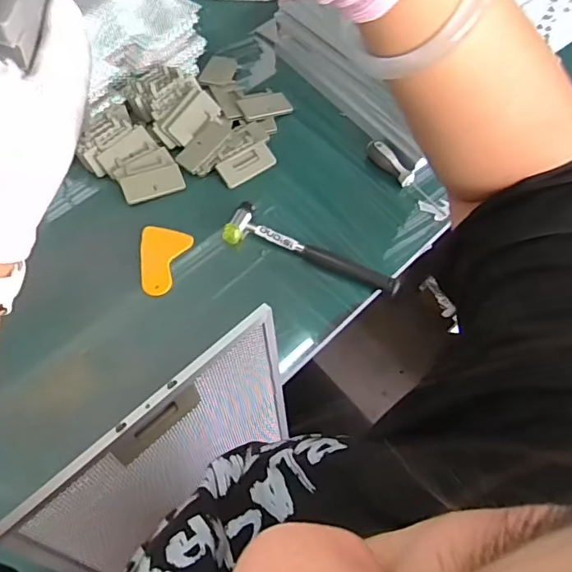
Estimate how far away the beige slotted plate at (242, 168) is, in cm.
76.0
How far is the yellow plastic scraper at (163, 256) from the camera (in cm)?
68.6
